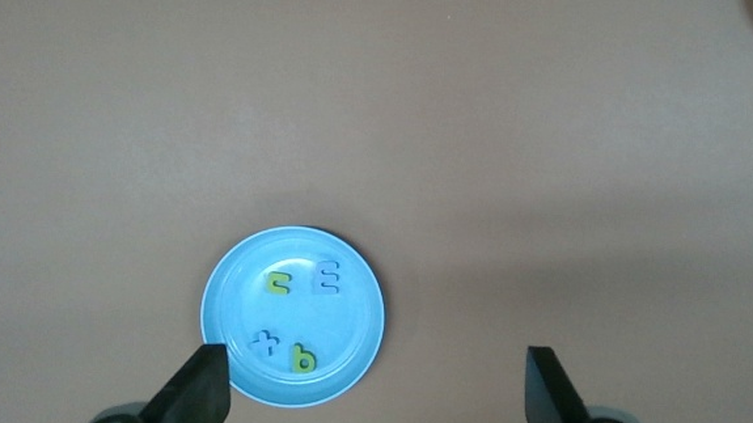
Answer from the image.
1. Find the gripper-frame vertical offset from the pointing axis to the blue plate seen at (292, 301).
It's 10.6 cm down in the gripper's frame.
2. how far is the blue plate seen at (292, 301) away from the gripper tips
Looks like 43.0 cm.
